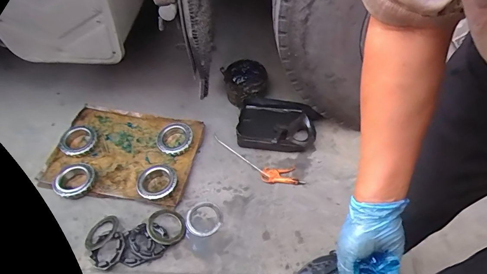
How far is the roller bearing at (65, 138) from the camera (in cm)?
131.7
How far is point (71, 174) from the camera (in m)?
1.183
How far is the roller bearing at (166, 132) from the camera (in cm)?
131.5
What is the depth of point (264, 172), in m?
1.233
